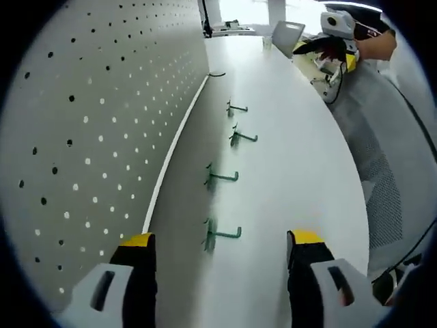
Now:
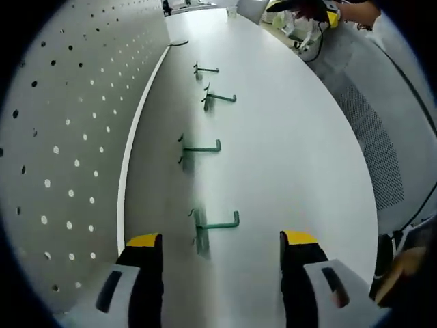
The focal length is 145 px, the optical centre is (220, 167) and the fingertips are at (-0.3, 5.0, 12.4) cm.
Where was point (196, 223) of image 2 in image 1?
[208, 229]
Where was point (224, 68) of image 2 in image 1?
[253, 107]
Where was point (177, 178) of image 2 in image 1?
[201, 194]
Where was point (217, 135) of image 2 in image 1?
[237, 168]
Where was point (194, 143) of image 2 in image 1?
[218, 171]
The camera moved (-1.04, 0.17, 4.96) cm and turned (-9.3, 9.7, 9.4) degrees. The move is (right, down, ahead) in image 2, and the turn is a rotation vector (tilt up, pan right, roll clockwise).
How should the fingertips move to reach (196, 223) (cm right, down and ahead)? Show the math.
In image 1: (208, 229)
Lens distortion: too large to triangulate
Estimated depth: about 13.1 cm
Right of the camera: about -2.3 cm
Down from the camera: about 5.4 cm
From the fingertips = (right, down, depth) - fingertips = (-2.3, 5.4, 13.1) - (-0.3, 5.0, 12.4) = (-2.0, 0.4, 0.7) cm
Between the fingers? maybe
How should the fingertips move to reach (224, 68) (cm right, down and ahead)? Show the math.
In image 1: (253, 107)
Lens distortion: too large to triangulate
Estimated depth: about 22.3 cm
Right of the camera: about 0.9 cm
Down from the camera: about -18.2 cm
From the fingertips = (right, down, depth) - fingertips = (0.9, -18.2, 22.3) - (-0.3, 5.0, 12.4) = (1.2, -23.2, 9.9) cm
Between the fingers? no
